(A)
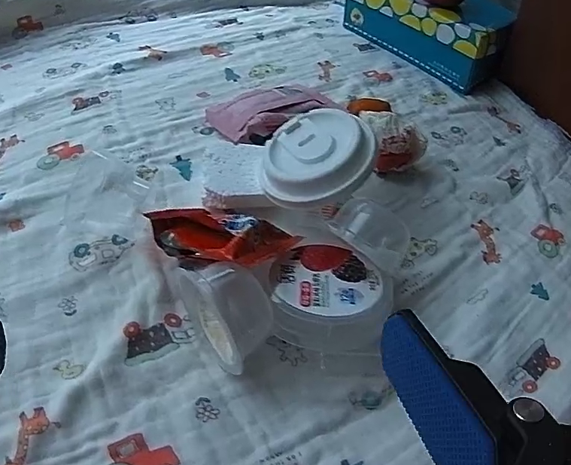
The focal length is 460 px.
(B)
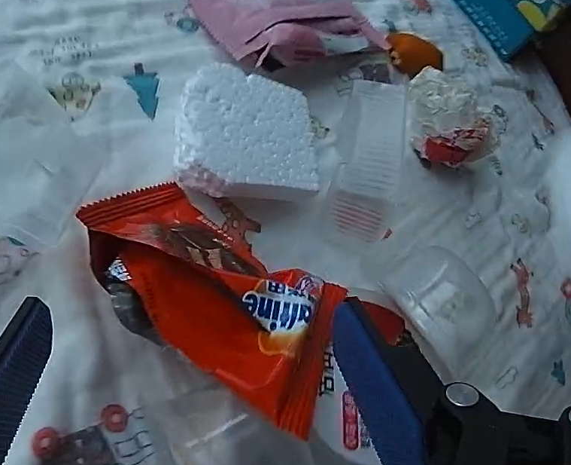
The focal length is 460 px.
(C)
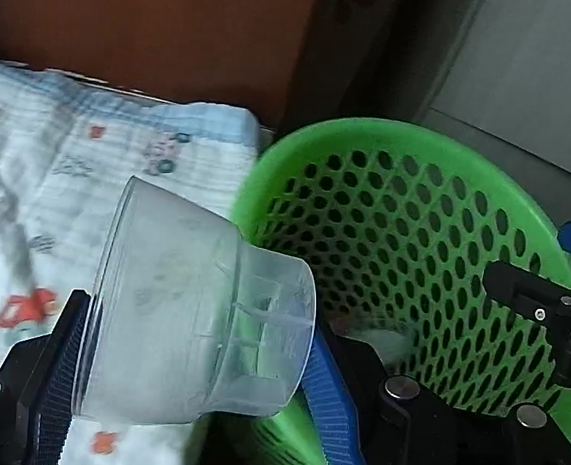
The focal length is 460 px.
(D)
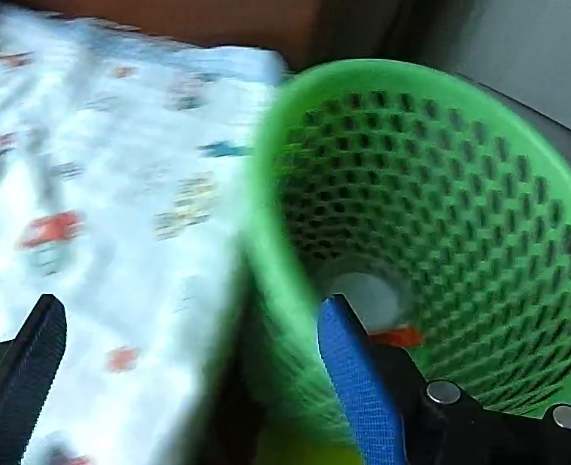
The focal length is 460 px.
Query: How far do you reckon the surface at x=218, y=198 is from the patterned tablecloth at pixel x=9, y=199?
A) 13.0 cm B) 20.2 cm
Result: A)
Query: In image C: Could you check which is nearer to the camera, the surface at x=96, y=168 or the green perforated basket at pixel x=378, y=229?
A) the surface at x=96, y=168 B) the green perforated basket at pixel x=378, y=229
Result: A)
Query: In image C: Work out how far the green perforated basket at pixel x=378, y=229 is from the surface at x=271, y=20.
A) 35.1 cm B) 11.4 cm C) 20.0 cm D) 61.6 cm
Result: C)
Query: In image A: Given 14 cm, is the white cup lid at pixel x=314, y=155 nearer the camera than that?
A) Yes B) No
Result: B)
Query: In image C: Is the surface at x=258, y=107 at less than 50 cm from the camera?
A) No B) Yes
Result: B)
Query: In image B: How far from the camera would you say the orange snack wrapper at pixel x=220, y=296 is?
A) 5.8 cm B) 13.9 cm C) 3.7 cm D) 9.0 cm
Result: B)
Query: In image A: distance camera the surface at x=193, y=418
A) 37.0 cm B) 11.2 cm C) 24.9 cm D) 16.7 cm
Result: C)
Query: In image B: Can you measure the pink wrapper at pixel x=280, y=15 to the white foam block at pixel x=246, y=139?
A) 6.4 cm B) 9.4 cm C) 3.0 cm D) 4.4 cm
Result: B)
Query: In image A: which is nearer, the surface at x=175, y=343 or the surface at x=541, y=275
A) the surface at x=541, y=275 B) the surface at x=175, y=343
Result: B)
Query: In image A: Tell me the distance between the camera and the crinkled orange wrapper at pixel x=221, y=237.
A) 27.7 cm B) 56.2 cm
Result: A)
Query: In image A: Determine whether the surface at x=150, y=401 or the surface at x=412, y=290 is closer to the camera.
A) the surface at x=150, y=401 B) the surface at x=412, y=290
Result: A)
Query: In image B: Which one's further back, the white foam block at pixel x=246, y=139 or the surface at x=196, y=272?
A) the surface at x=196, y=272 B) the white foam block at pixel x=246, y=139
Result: B)
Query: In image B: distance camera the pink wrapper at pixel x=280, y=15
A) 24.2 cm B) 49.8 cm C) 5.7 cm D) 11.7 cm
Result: A)
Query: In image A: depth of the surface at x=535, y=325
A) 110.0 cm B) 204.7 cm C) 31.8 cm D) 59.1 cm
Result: C)
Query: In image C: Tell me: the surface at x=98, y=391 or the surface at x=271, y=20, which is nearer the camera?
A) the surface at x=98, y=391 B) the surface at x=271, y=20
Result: A)
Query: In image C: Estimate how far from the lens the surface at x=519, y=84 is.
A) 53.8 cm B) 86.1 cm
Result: A)
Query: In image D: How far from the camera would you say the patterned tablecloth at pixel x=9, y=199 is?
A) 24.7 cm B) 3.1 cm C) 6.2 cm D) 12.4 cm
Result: A)
